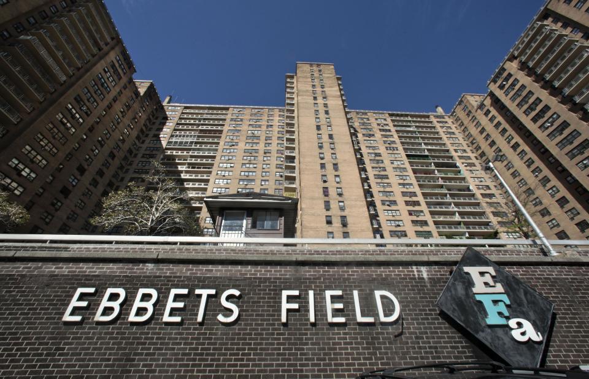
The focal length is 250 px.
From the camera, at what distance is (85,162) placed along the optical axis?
137 feet

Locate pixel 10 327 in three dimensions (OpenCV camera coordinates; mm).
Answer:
(-7627, 3711, 6695)

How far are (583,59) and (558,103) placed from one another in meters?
6.50

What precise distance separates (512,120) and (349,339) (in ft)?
215

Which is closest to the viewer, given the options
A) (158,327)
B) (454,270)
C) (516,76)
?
(158,327)

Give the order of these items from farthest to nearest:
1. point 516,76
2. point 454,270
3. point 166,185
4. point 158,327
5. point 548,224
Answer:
point 516,76 > point 548,224 > point 166,185 > point 454,270 > point 158,327

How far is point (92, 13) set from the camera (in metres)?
43.4

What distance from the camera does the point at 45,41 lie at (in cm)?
3466

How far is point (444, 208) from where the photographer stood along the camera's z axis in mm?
49344

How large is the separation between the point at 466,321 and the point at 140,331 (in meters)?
9.19

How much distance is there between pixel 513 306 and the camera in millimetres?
7547

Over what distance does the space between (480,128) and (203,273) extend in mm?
72814

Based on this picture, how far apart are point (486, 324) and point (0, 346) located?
1313 centimetres

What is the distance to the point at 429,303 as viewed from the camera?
778 centimetres

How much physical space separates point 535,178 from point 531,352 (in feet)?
173

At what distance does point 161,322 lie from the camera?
696 centimetres

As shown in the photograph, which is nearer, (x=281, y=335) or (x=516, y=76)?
(x=281, y=335)

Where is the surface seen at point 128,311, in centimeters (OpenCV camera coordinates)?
(-473, 349, 712)

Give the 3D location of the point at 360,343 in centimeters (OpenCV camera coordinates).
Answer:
(184, 431, 697)

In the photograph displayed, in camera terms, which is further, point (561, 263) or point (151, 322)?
point (561, 263)

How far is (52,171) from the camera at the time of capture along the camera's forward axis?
3566 cm

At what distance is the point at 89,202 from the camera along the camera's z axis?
136ft

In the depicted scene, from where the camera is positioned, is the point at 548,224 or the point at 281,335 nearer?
the point at 281,335
